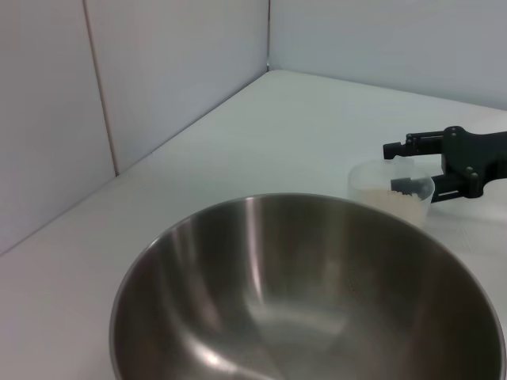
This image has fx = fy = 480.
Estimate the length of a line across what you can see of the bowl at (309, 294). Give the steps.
True size ≈ 21.9 cm
Edges: (120, 286), (481, 286)
Size in the image = 481 - 120 = 361 px
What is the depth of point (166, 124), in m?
0.618
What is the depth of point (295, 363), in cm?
34.9
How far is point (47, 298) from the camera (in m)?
0.408
